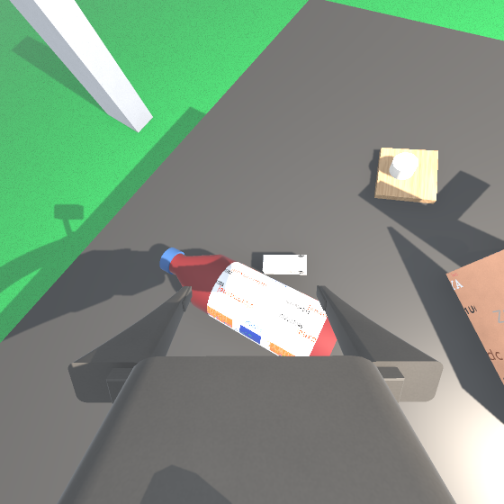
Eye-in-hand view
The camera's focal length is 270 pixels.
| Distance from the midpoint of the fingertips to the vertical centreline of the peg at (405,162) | 0.236 meters |
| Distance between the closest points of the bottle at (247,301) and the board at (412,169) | 0.157 meters |
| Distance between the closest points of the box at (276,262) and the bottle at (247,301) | 0.009 meters |
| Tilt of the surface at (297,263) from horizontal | 0° |
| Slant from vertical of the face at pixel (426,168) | 90° |
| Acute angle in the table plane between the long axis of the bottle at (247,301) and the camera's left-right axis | 29° |
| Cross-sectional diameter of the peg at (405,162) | 0.028 meters |
